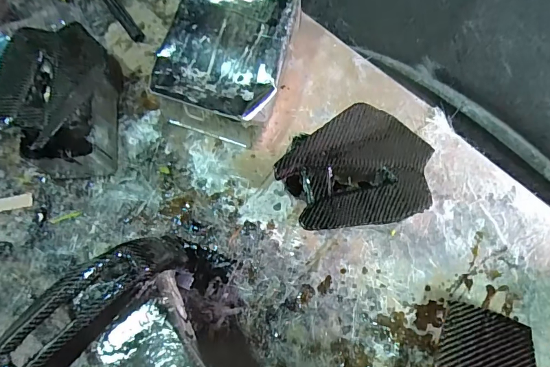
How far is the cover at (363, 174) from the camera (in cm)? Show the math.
Endpoints: (274, 163), (428, 162)
Actual size ≈ 18.9 cm
Size in pixels = √((428 − 274)² + (163 − 162)²) = 154 px
Focal length ≈ 400 px
Distance from the camera = focal length × actual size ÷ size in pixels = 400 × 18.9 ÷ 154 = 49.1 cm
